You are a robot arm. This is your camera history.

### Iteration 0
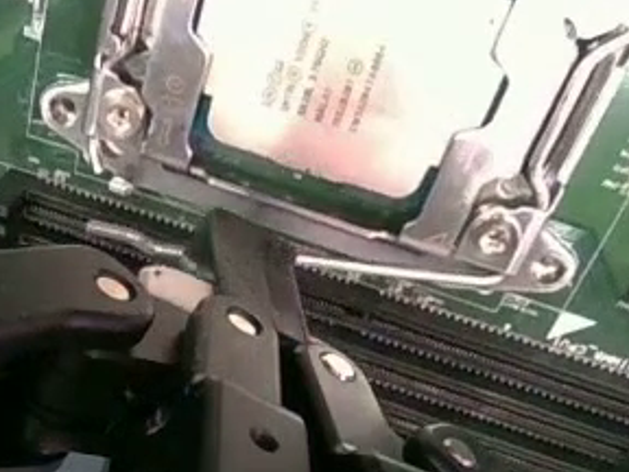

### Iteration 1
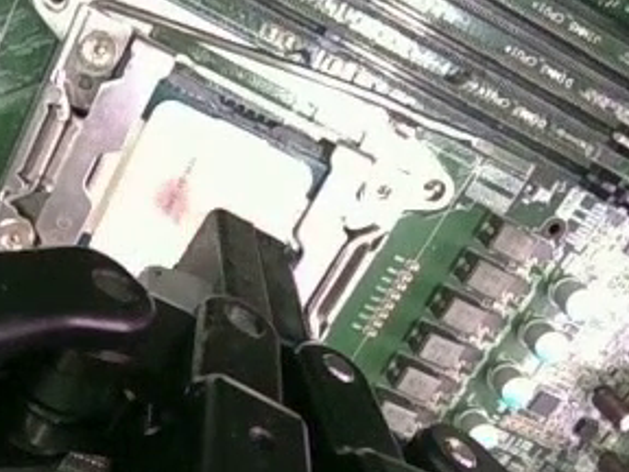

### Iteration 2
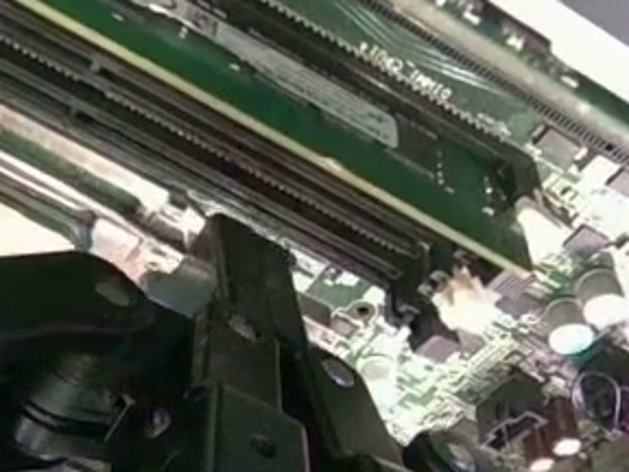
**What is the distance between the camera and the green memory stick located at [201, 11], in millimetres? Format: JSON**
{"estimate_mm": 136}

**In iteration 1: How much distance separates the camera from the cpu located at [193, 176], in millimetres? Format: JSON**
{"estimate_mm": 190}

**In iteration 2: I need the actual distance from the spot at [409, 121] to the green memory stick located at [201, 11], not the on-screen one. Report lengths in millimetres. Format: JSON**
{"estimate_mm": 40}

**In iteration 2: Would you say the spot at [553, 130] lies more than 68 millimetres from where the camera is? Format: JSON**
{"estimate": true}

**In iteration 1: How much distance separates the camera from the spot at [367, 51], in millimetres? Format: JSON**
{"estimate_mm": 194}

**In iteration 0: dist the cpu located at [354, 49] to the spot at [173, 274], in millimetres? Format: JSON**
{"estimate_mm": 47}

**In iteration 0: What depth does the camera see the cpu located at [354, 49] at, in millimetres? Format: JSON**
{"estimate_mm": 146}

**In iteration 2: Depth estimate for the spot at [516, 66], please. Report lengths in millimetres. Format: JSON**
{"estimate_mm": 75}

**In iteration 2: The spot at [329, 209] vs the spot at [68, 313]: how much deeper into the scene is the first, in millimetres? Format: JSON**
{"estimate_mm": 64}

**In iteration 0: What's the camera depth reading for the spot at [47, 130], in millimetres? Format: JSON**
{"estimate_mm": 166}

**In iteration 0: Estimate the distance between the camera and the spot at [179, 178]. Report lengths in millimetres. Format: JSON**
{"estimate_mm": 164}

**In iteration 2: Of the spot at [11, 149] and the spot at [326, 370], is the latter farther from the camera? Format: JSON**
{"estimate": false}

